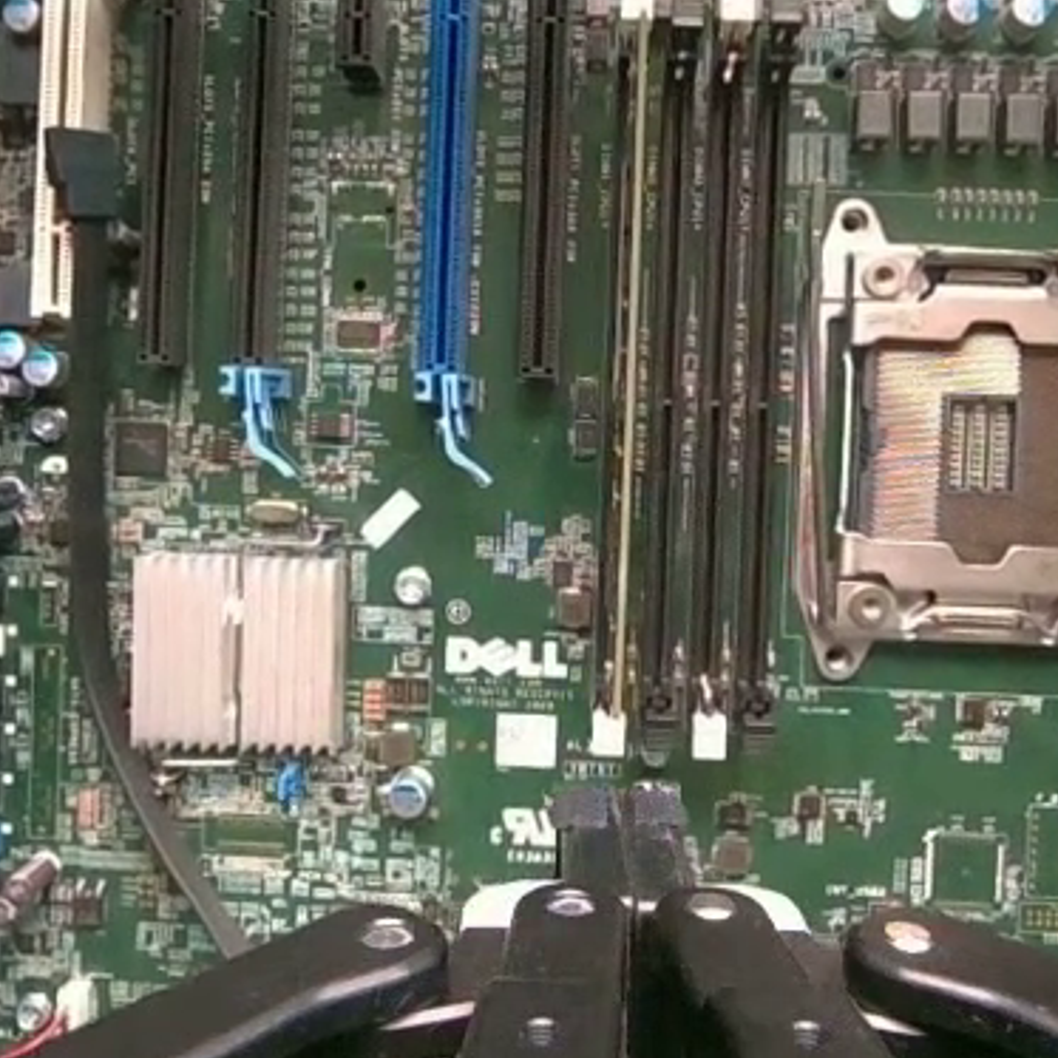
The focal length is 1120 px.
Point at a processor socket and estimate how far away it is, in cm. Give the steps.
Position in the image: (977, 384)
Edge pixels: (974, 641), (987, 250)
Size in the image = sqrt((987 - 974)^2 + (641 - 250)^2) = 391 px
Physical size ≈ 8.3 cm
Distance = focal length * physical size / size in the image = 1120 * 8.3 / 391 = 23.8 cm
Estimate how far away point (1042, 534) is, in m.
0.237
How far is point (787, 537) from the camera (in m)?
0.241
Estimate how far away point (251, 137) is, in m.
0.238
